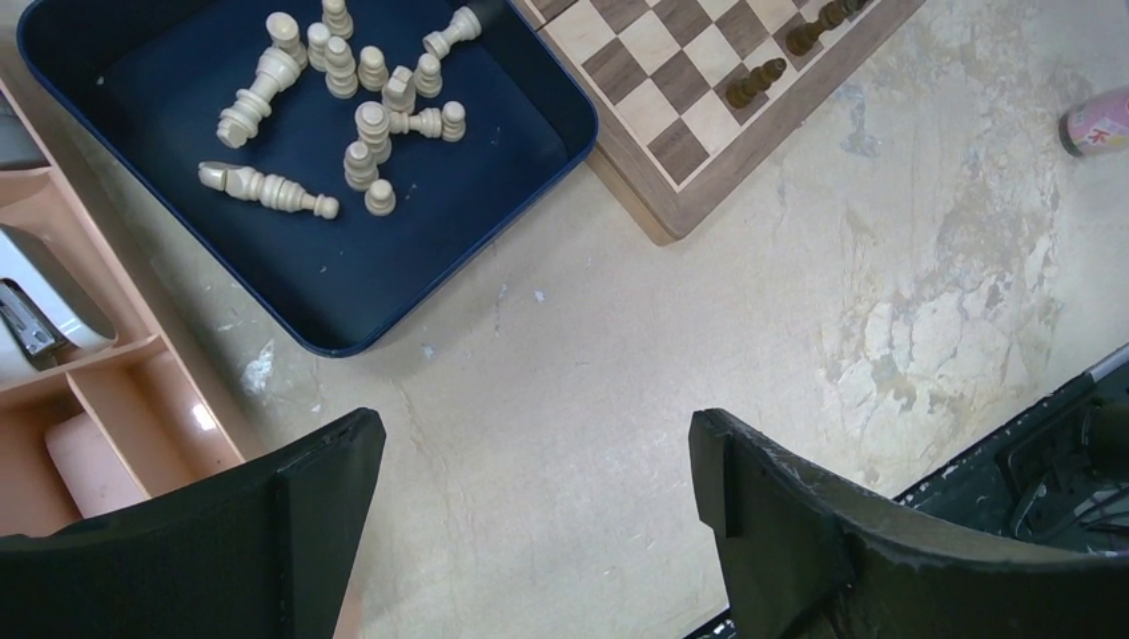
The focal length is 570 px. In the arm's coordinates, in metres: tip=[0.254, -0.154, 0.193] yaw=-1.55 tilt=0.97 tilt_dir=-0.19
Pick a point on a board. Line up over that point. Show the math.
Board: at (653, 53)
Going straight down, the gripper lands at: (462, 402)
Error right in the picture: about 0.102 m
Error up in the picture: about 0.207 m
Picture right, in the arm's axes = (cos(yaw), sin(yaw)) = (cos(-1.55), sin(-1.55)) = (0.021, -1.000)
Picture up, in the arm's axes = (-sin(yaw), cos(yaw)) = (1.000, 0.021)
Move = error right * picture right + error up * picture up = 0.102 * (0.021, -1.000) + 0.207 * (1.000, 0.021) = (0.209, -0.098) m
Target = tip + move = (0.254, -0.154) + (0.209, -0.098) = (0.463, -0.252) m
Distance to move = sqrt(0.209^2 + (-0.098)^2) = 0.231 m
Lined up to begin with (within 0.02 m)? 0.231 >= 0.02, so no
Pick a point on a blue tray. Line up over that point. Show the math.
Blue tray: at (143, 63)
Going straight down, the gripper lands at: (462, 402)
Error right in the picture: about -0.163 m
Error up in the picture: about 0.165 m
Picture right, in the arm's axes = (cos(yaw), sin(yaw)) = (cos(-1.55), sin(-1.55)) = (0.021, -1.000)
Picture up, in the arm's axes = (-sin(yaw), cos(yaw)) = (1.000, 0.021)
Move = error right * picture right + error up * picture up = -0.163 * (0.021, -1.000) + 0.165 * (1.000, 0.021) = (0.162, 0.166) m
Target = tip + move = (0.254, -0.154) + (0.162, 0.166) = (0.416, 0.012) m
Distance to move = sqrt(0.162^2 + 0.166^2) = 0.232 m
Lined up to begin with (within 0.02 m)? 0.232 >= 0.02, so no
